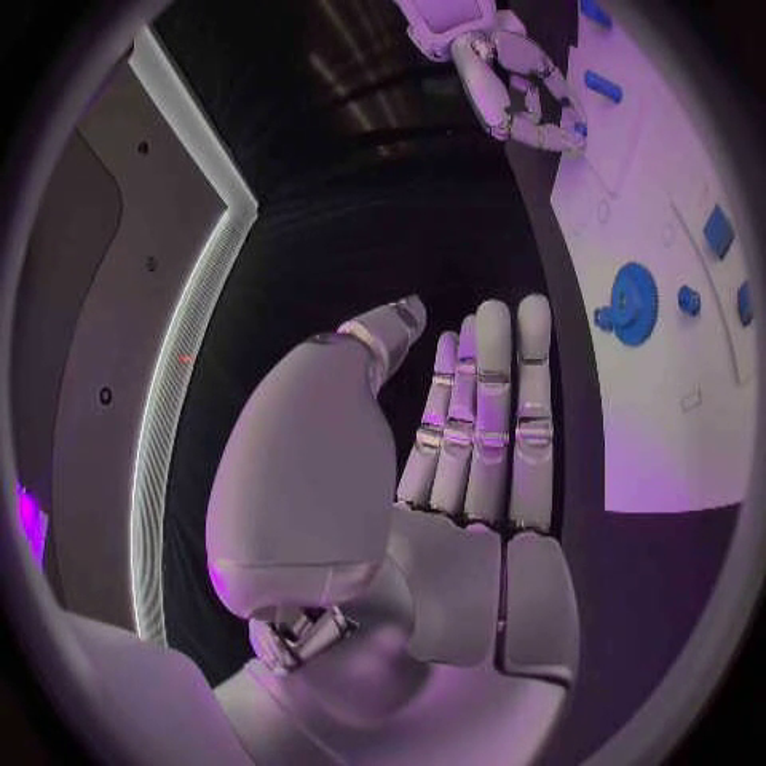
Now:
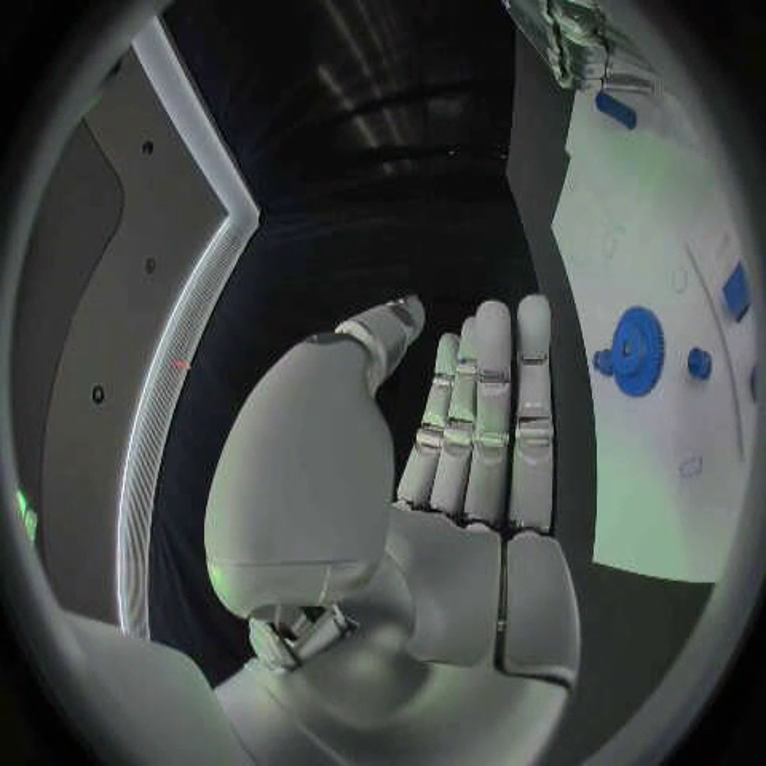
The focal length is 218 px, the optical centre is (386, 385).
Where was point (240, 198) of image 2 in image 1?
[237, 191]
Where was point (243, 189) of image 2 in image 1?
[240, 182]
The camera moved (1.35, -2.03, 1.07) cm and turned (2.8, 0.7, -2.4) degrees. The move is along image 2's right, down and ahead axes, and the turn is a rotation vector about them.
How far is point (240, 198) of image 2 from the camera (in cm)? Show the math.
In image 1: (237, 191)
Lens distortion: too large to triangulate
Depth by eye ≈ 100.6 cm
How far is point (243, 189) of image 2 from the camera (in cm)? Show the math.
In image 1: (240, 182)
Lens distortion: too large to triangulate
Depth by eye ≈ 98.6 cm
